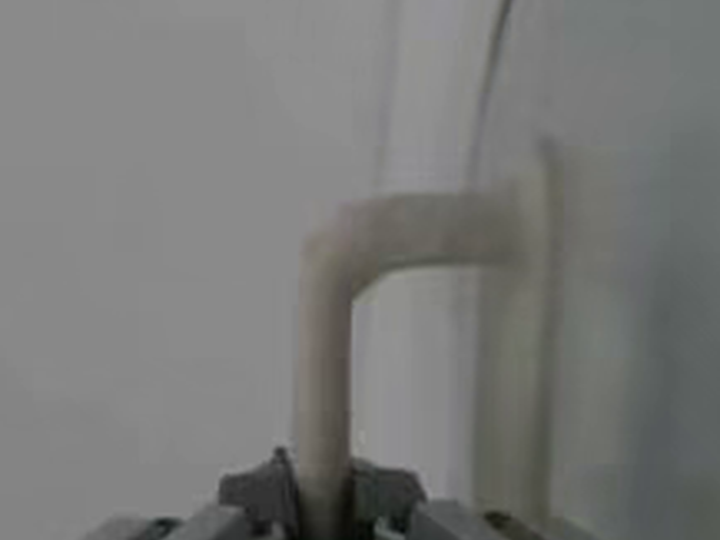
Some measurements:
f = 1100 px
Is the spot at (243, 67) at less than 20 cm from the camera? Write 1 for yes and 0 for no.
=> 0
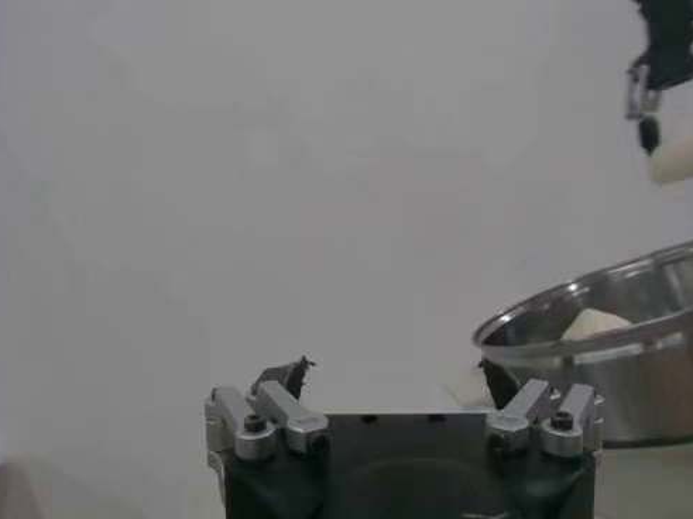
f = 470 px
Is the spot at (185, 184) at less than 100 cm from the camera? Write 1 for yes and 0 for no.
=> 1
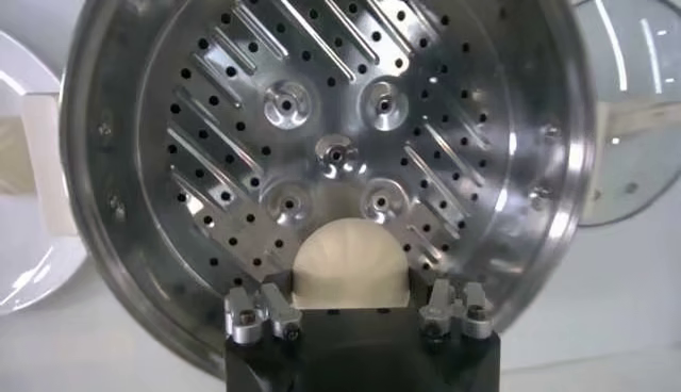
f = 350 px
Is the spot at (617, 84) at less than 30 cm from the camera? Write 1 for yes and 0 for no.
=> 0
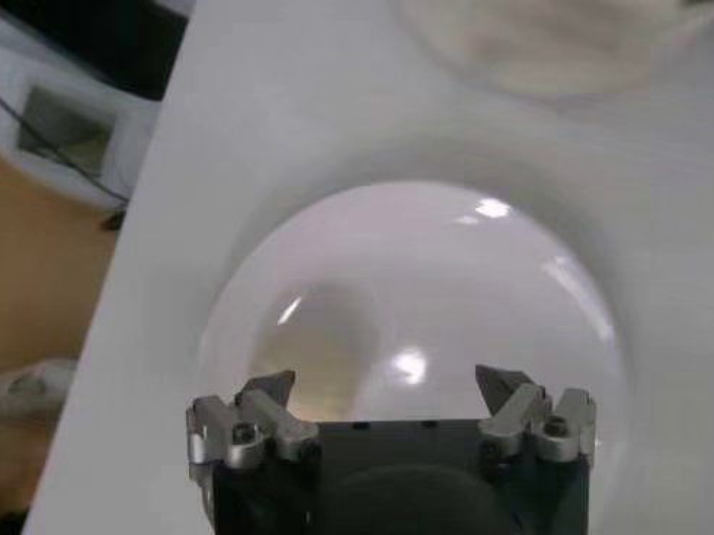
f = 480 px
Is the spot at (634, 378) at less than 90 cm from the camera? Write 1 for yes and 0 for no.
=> 1
